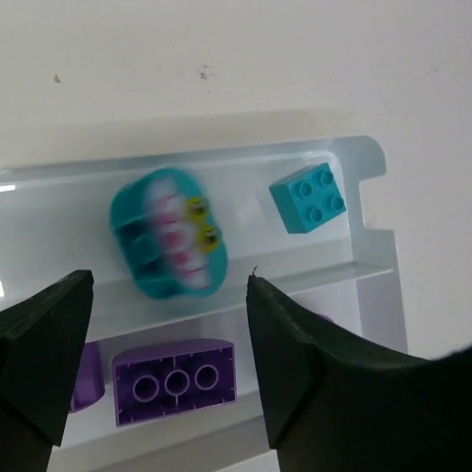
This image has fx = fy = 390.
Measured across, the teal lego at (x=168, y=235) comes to 47 mm.
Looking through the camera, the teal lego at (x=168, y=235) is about 178 mm away.
